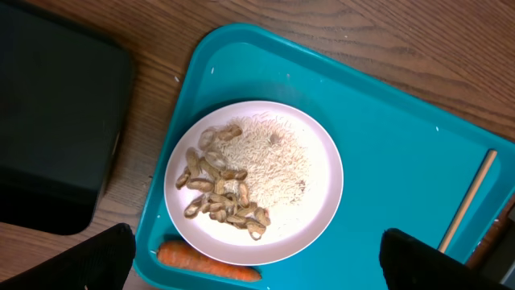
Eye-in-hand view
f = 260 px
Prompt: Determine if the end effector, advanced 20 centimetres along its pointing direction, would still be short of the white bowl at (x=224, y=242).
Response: no

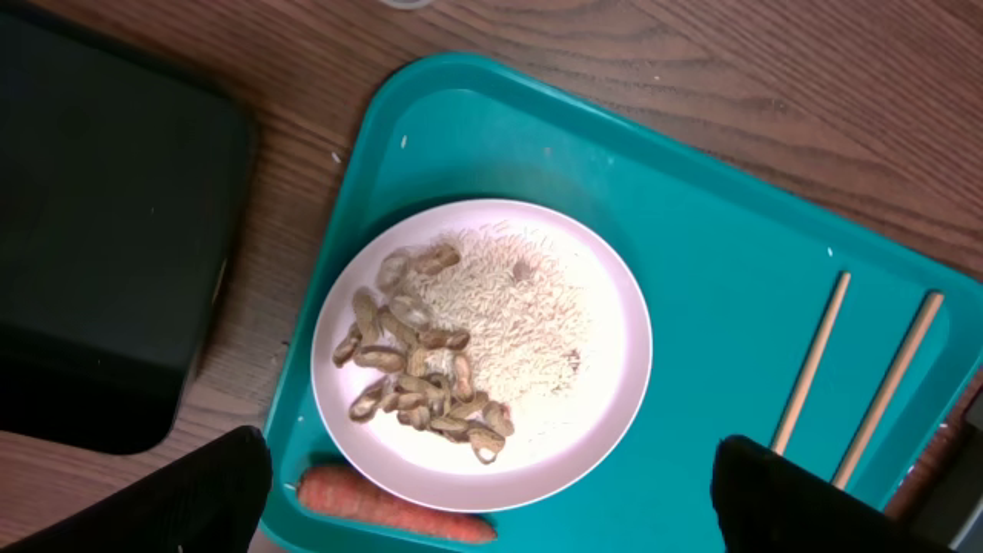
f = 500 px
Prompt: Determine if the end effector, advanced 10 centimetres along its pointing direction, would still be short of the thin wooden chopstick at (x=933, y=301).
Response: yes

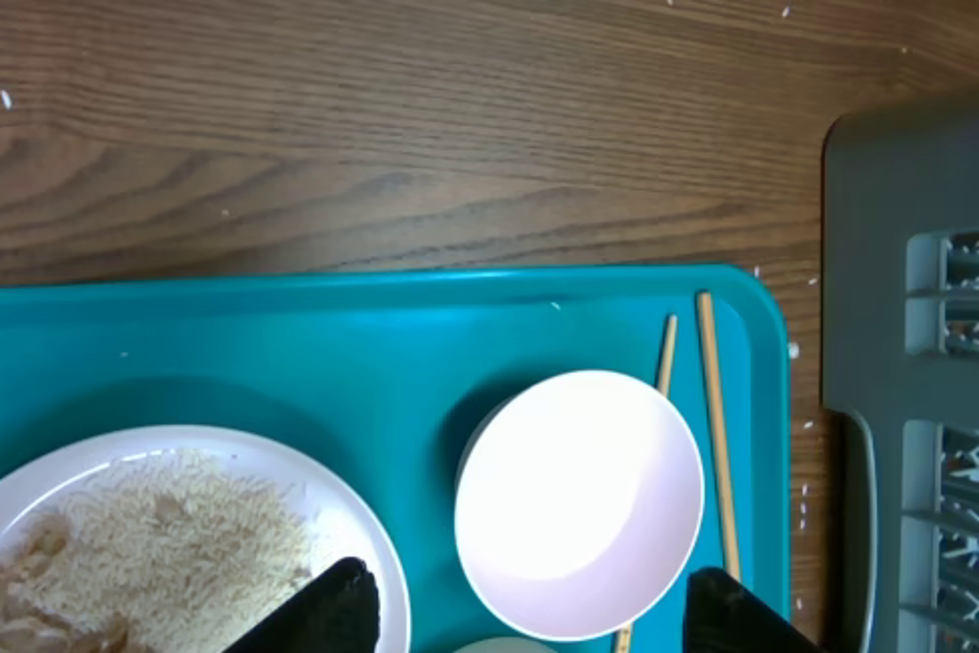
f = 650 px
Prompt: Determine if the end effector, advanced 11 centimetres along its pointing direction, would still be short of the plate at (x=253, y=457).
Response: yes

